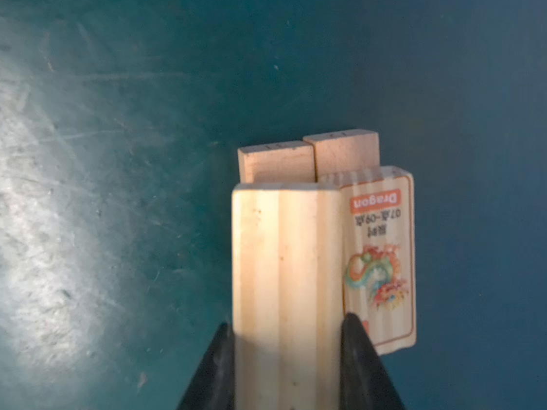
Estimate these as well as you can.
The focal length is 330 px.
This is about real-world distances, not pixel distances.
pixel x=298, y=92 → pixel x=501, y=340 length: 6 inches
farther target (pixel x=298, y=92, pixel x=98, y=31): pixel x=298, y=92
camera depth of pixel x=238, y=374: 4 inches
